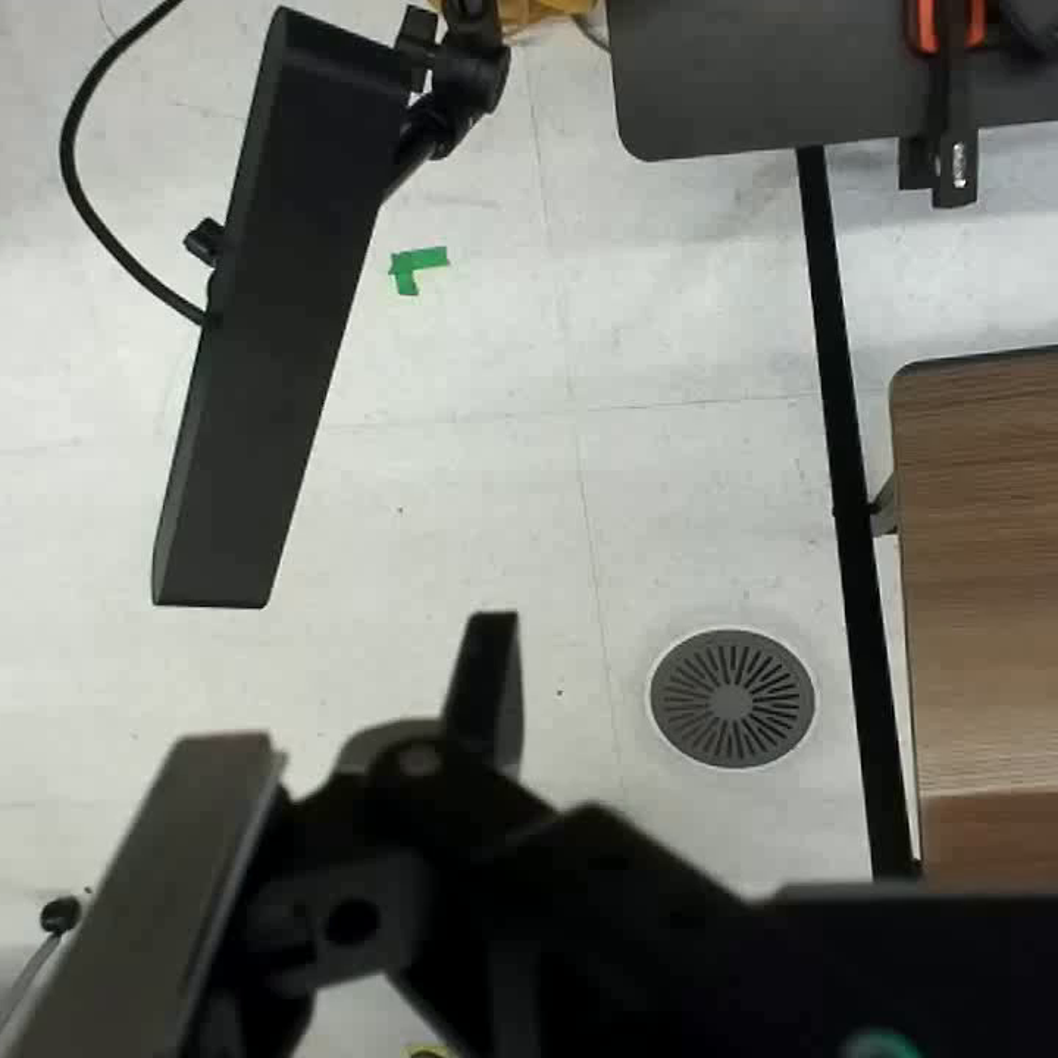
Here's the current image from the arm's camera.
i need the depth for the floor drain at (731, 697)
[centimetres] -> Approximately 163.2 cm.
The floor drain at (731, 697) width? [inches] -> Approximately 10.0 in.
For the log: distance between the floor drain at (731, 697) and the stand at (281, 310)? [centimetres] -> Approximately 139.8 cm.
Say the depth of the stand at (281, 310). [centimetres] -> Approximately 28.9 cm.
